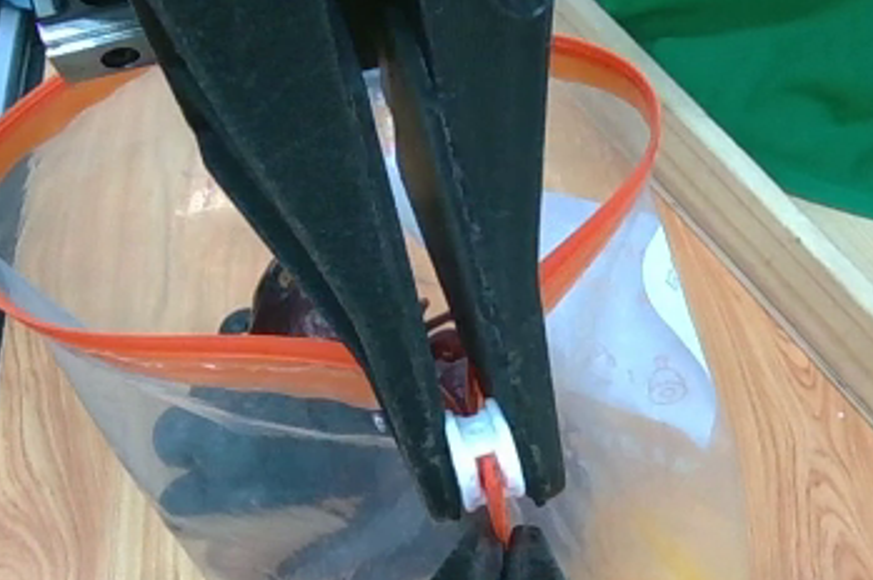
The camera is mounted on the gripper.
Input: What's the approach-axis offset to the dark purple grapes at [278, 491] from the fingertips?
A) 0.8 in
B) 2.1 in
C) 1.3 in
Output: C) 1.3 in
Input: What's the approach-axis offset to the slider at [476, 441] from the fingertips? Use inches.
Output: 0.3 in.
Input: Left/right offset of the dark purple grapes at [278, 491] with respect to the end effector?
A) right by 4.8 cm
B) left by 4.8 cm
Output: B) left by 4.8 cm
